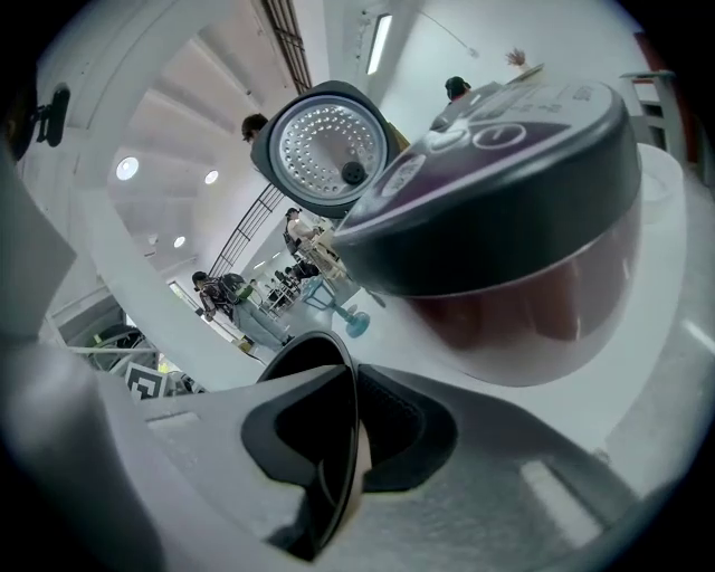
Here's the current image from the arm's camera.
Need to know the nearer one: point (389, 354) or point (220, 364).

point (389, 354)

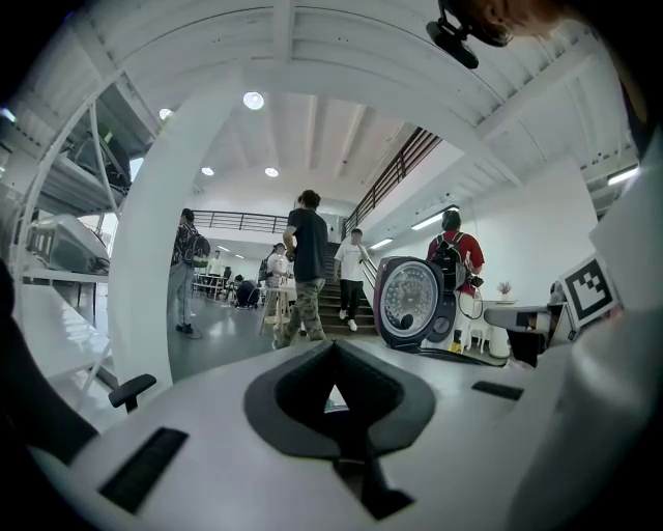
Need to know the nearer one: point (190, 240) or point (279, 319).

point (190, 240)

